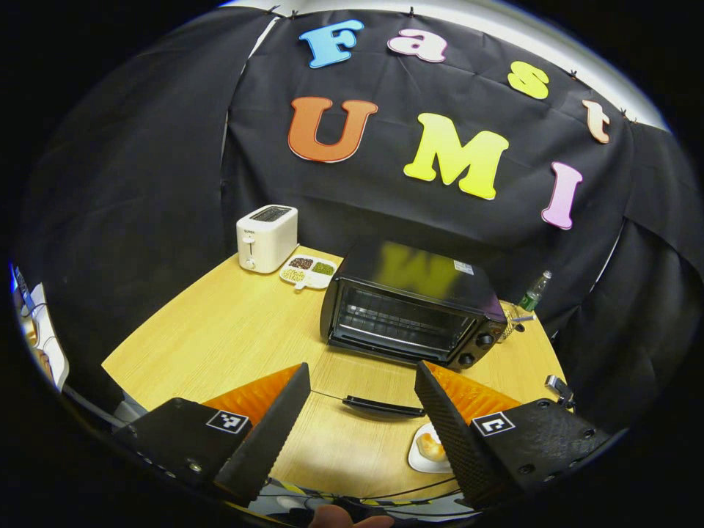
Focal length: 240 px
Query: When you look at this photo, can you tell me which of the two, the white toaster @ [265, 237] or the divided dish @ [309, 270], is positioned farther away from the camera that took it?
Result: The divided dish.
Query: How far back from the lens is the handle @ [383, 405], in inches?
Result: 11.5in.
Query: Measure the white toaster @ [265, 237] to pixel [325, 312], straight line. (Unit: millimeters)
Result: 284mm.
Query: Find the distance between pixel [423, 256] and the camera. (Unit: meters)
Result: 0.488m.
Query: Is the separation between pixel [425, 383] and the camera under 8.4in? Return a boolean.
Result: True
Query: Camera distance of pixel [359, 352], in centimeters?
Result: 44.8cm.
